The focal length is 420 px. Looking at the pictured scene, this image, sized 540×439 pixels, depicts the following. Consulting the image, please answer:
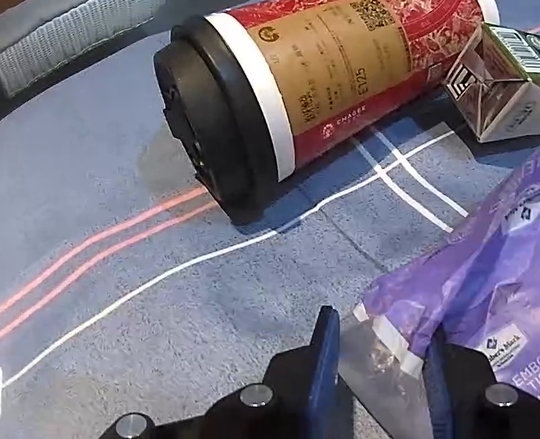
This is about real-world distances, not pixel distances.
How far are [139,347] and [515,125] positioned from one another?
8.05 inches

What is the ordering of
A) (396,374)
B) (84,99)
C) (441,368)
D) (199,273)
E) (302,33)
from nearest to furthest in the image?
(441,368), (396,374), (302,33), (199,273), (84,99)

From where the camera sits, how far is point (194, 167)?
8.88 inches

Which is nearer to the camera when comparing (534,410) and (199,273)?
(534,410)

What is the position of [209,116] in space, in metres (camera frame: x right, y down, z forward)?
(-0.024, -0.038, 0.154)

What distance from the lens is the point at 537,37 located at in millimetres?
174

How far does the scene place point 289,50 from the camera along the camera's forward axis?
0.156 metres

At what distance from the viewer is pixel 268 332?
0.525 feet

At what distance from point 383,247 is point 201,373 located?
93 millimetres

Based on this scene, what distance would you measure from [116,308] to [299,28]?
142 millimetres

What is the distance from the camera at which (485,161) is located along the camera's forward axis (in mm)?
200

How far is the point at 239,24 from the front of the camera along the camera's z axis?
6.11 inches

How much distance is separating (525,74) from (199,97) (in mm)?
141

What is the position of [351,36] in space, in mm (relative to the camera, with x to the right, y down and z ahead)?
(31, -78, 164)

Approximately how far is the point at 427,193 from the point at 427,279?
9.4 centimetres

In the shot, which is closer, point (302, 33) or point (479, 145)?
point (302, 33)

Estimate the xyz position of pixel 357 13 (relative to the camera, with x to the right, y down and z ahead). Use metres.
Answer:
(0.035, -0.092, 0.167)

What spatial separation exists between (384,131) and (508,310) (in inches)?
5.52

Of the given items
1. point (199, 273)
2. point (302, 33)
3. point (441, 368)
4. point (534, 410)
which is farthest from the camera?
point (199, 273)

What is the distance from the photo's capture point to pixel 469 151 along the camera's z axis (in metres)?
0.206

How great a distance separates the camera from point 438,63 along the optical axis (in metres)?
0.191

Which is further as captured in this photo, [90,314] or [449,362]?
[90,314]

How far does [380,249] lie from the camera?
176mm
